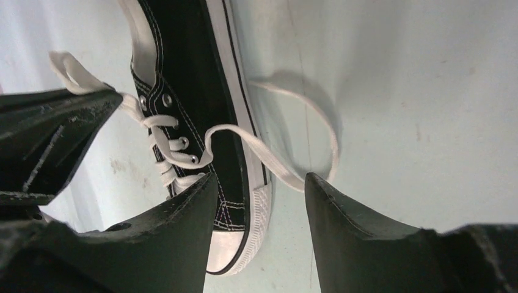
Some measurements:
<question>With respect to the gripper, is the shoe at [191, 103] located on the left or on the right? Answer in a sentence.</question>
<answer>That's left.</answer>
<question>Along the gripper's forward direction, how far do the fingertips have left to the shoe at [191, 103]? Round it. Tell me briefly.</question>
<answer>Something like 0.06 meters.</answer>
